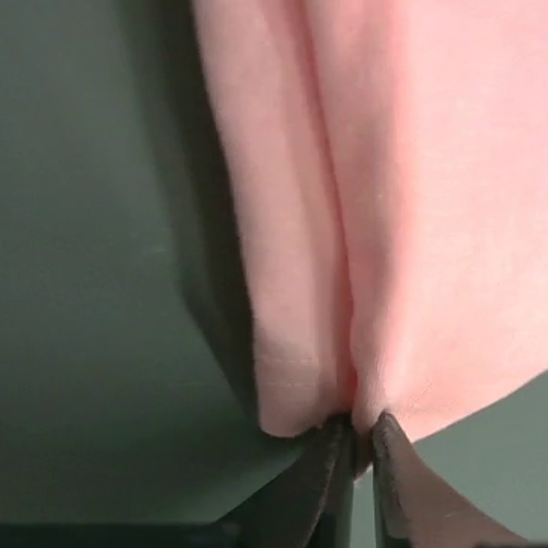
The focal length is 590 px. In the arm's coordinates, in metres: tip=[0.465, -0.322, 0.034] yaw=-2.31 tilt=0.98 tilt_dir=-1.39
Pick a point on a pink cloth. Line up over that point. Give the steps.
Pink cloth: pixel (480, 177)
Going straight down, the gripper lands at: (339, 422)
Error right in the image ≈ 0.014 m
Error up in the image ≈ 0.060 m
Image right, in the arm's axes = (cos(yaw), sin(yaw)) = (cos(-2.31), sin(-2.31)) = (-0.674, -0.739)
Image up, in the arm's axes = (-sin(yaw), cos(yaw)) = (0.739, -0.674)
Move = error right · image right + error up · image up = 0.014 · (-0.674, -0.739) + 0.060 · (0.739, -0.674) = (0.035, -0.051) m
New position = tip + move = (0.465, -0.322) + (0.035, -0.051) = (0.500, -0.373) m
Distance to move = √(0.035² + (-0.051)²) = 0.062 m
Lined up before moving (within 0.02 m)? 0.062 ≥ 0.02, so no
